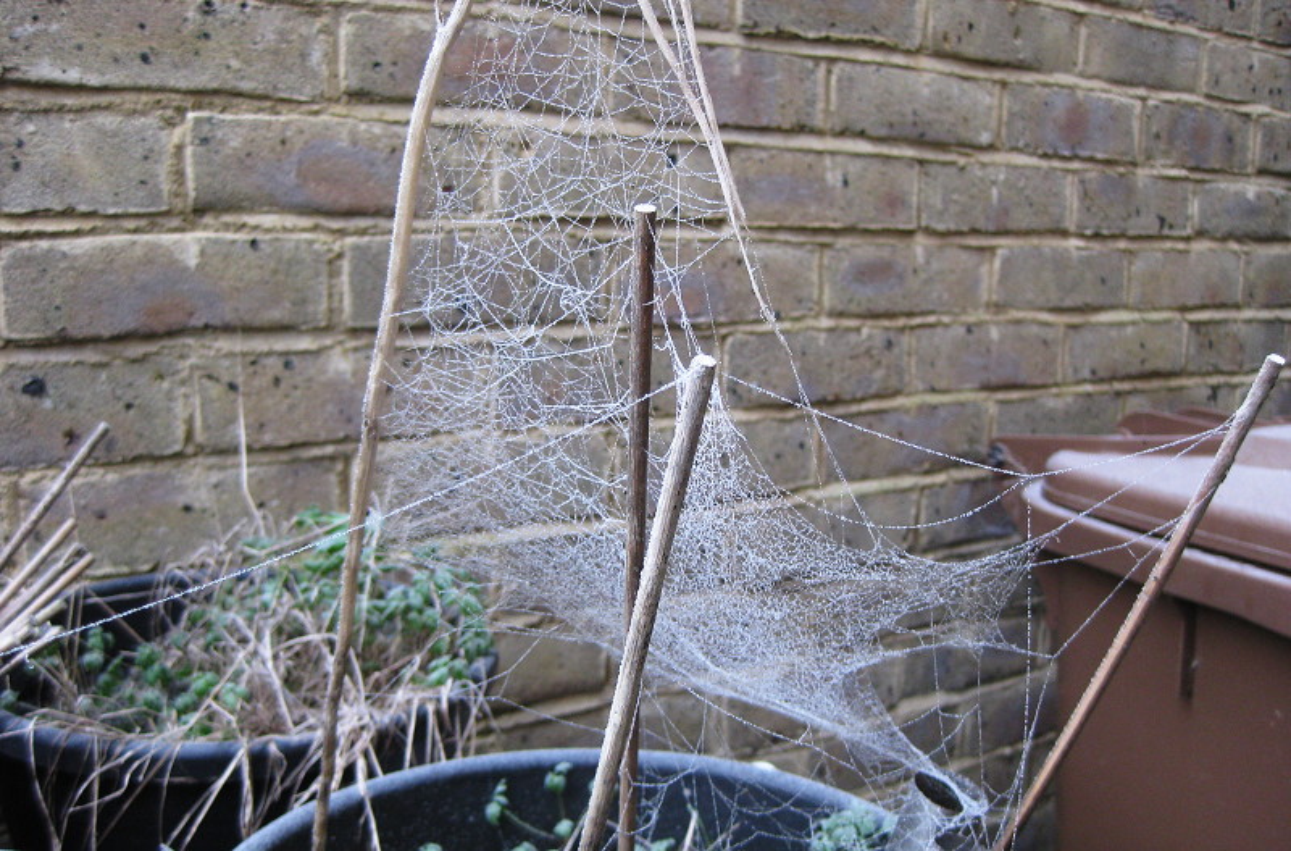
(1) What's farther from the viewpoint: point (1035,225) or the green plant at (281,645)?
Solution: Farther: point (1035,225)
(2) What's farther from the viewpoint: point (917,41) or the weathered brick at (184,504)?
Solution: Farther: point (917,41)
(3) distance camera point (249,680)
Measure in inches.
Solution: Estimated at 31.7 inches.
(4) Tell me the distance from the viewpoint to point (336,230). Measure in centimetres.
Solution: Roughly 92.4 centimetres from the viewpoint.
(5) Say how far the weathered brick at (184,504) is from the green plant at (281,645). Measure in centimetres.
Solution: Roughly 13.5 centimetres in a straight line.
